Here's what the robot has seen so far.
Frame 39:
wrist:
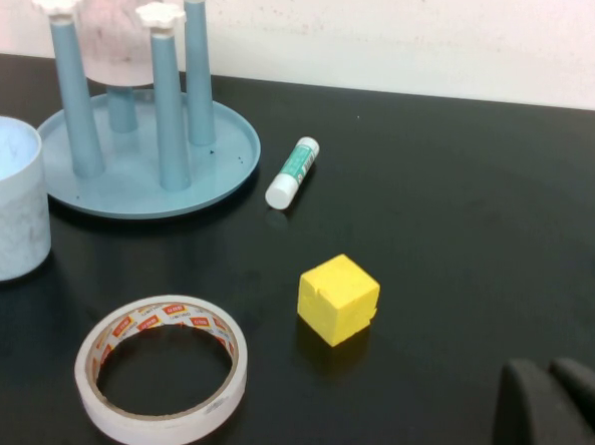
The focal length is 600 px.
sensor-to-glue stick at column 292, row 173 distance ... 21.2in
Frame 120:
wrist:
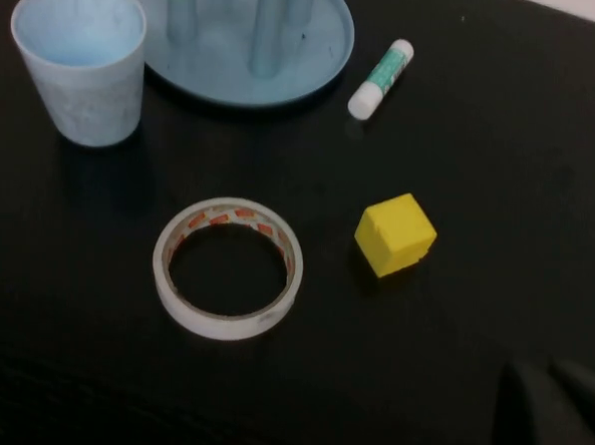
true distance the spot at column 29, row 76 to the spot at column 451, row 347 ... 15.1in
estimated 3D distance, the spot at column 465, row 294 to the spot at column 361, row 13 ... 12.2in
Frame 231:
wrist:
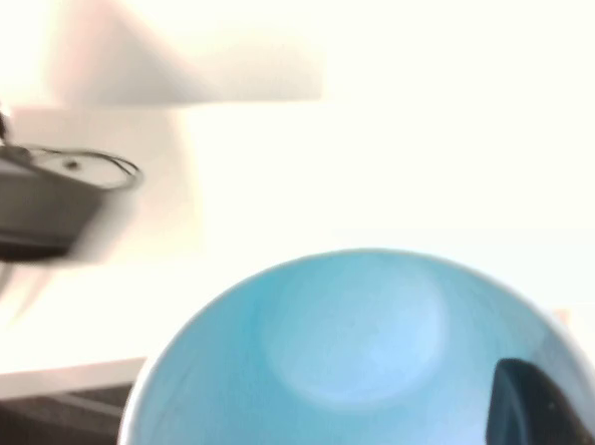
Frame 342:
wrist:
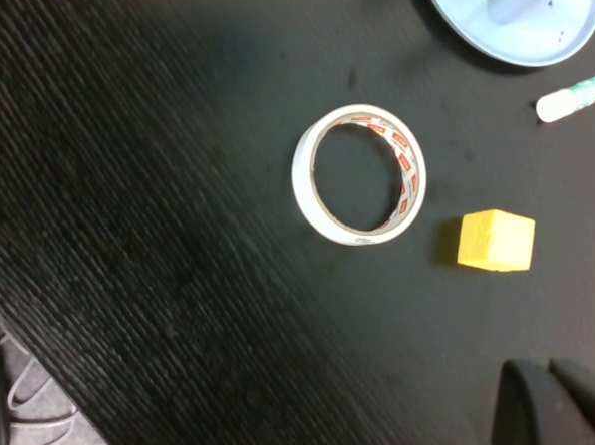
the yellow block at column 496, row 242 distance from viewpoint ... 17.7in
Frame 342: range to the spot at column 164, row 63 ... 15.9in
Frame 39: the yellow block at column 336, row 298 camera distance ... 15.3in
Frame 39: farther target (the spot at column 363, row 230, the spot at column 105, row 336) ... the spot at column 363, row 230
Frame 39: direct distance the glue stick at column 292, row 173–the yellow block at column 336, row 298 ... 7.1in
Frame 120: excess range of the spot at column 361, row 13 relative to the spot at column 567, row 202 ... 3.5in
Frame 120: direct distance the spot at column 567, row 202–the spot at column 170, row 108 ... 13.5in
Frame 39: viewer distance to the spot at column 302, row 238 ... 19.5in
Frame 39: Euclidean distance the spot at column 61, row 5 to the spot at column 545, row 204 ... 17.3in
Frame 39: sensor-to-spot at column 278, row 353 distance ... 15.8in
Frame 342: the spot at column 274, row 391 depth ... 16.3in
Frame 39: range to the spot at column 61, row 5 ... 17.0in
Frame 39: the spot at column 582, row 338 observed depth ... 17.3in
